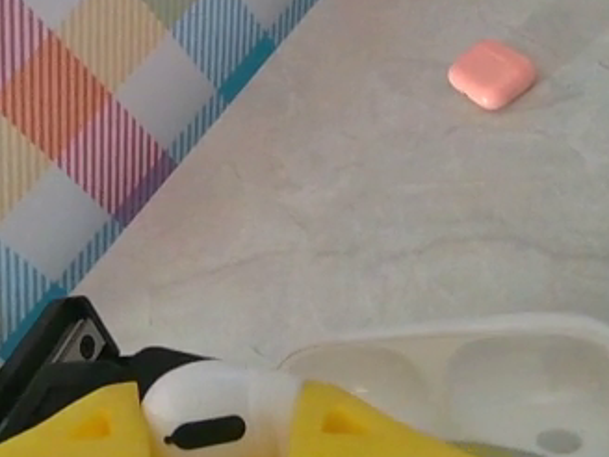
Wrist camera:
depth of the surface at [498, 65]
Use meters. 0.516 meters, roughly.
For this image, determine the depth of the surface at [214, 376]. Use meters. 0.086 meters, roughly.
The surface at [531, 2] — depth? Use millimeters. The camera is 569 millimeters from the surface at [531, 2].
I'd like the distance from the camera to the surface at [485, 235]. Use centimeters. Maybe 46.3 centimeters.
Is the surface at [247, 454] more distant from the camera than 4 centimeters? yep
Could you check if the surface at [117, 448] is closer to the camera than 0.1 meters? yep
